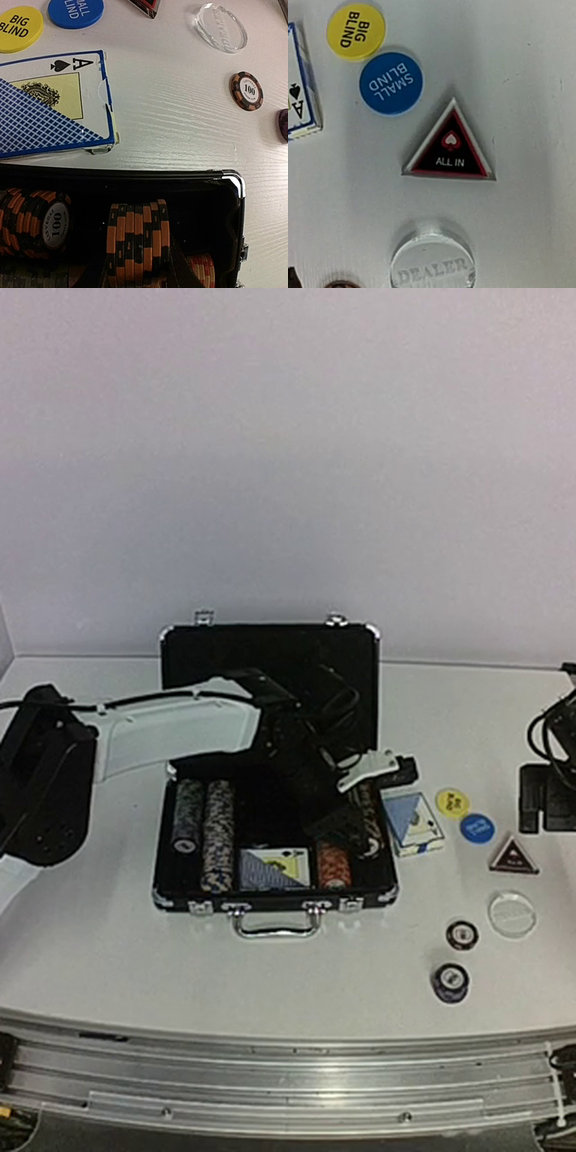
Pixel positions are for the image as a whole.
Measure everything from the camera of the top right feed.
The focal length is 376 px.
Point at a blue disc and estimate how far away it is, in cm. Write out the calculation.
Position in the image: (391, 83)
Endpoints: (368, 105), (414, 60)
Apparent size = sqrt((414 - 368)**2 + (105 - 60)**2) = 64 px
Actual size ~ 5.0 cm
Depth = focal length * actual size / apparent size = 376 * 5.0 / 64 = 29.4 cm
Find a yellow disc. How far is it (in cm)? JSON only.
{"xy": [356, 32], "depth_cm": 29.7}
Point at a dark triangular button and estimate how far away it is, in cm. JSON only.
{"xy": [451, 145], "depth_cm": 27.8}
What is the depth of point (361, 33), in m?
0.297
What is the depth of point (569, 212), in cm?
27.7
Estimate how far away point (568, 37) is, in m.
0.312
